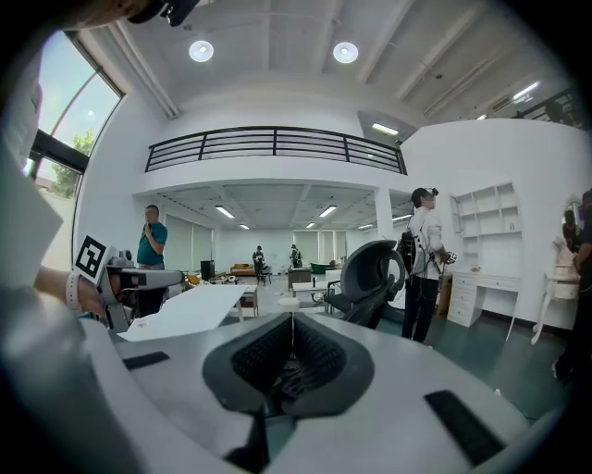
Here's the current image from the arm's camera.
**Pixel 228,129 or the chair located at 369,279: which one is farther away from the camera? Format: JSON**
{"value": "pixel 228,129"}

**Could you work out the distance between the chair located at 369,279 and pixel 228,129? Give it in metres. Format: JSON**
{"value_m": 3.40}

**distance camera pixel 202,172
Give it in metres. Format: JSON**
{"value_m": 2.02}

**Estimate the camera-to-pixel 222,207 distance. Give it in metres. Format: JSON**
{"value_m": 3.35}

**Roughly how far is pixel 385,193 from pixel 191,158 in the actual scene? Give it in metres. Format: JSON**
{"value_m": 3.96}

